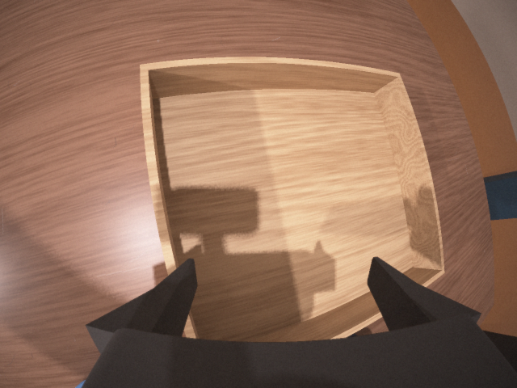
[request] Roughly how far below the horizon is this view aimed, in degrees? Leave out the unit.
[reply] 71
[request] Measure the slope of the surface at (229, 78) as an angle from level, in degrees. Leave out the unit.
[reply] 90
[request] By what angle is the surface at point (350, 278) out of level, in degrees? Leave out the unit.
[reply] 0
